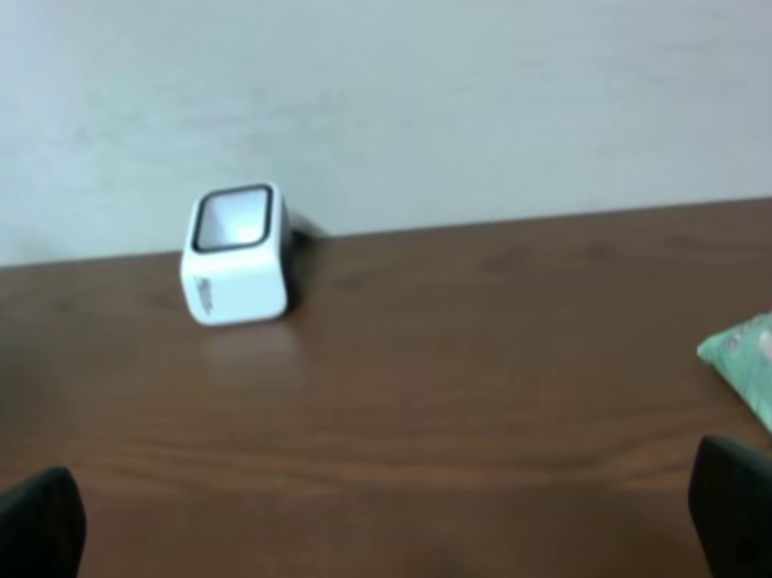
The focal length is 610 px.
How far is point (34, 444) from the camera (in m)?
0.439
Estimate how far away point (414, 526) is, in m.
0.327
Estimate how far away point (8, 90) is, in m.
0.630
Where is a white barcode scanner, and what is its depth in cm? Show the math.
Location: (239, 232)
Edges: (183, 254), (286, 254)
Span in pixels = 286 - 183 = 103 px
Actual span ≈ 9.1 cm
Depth = focal length · actual span / span in pixels = 610 · 9.1 / 103 = 53.9 cm
